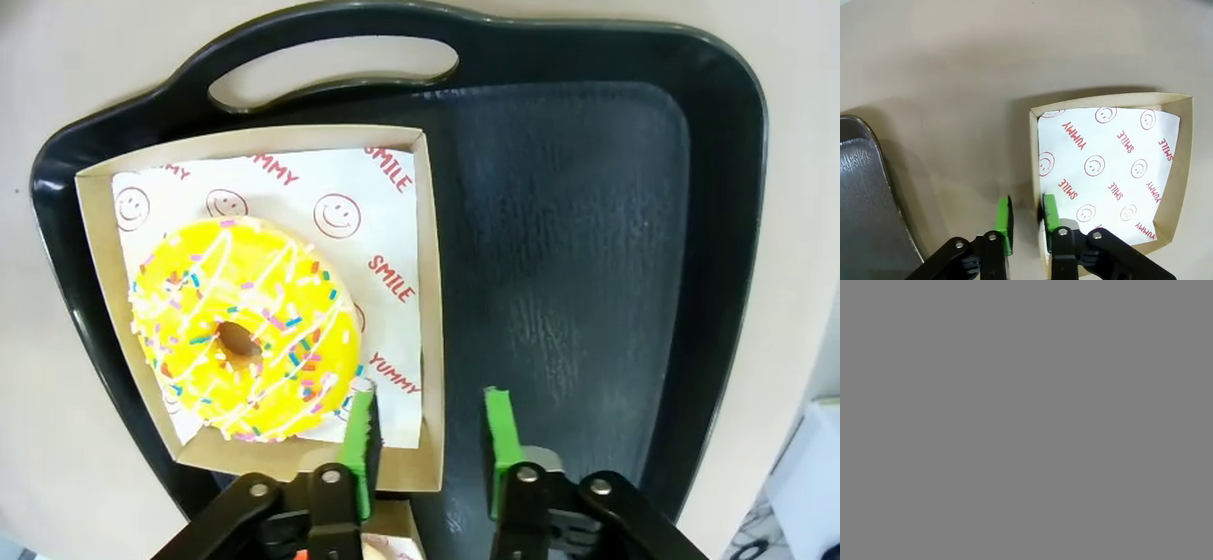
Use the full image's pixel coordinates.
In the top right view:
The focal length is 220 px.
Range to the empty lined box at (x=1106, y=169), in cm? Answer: About 16.8 cm from the camera.
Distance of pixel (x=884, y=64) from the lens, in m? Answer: About 0.133 m.
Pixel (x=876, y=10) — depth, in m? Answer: The depth is 0.122 m.
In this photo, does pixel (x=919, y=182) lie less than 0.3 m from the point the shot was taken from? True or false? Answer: true
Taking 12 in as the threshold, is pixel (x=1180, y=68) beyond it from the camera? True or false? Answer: false
